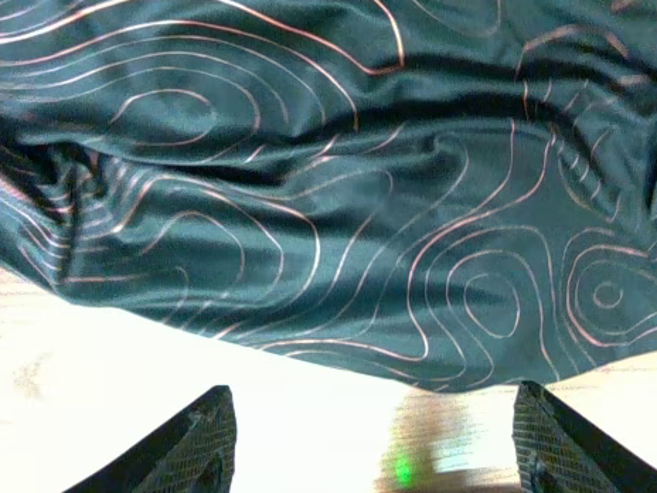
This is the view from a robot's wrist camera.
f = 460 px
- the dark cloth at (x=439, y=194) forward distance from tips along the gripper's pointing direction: 0.183 meters
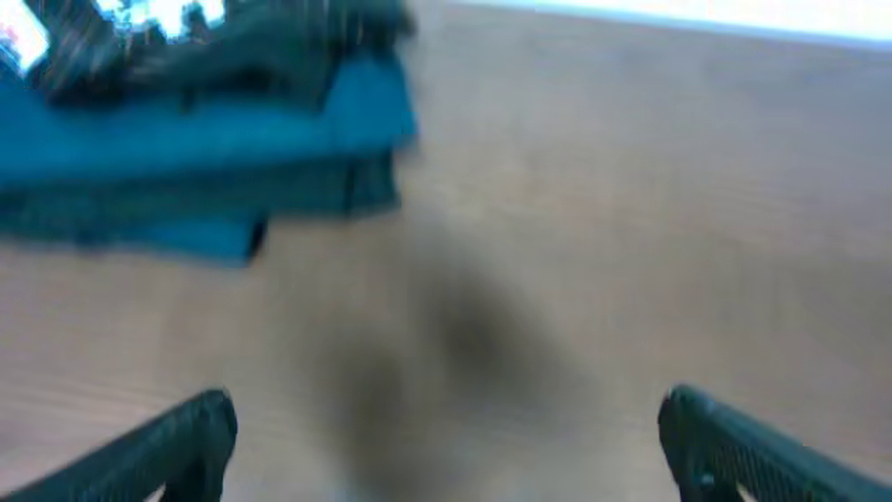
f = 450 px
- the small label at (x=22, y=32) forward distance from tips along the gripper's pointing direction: 0.172 meters
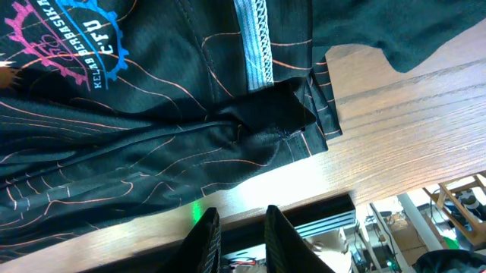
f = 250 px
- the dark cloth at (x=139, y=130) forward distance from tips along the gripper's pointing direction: 0.052 meters
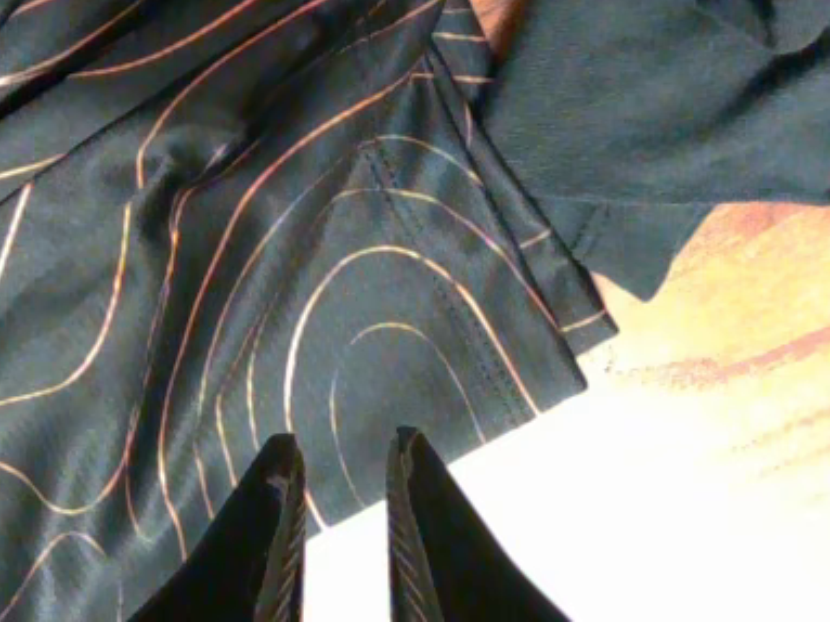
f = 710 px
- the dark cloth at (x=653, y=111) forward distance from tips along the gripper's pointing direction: 0.072 meters
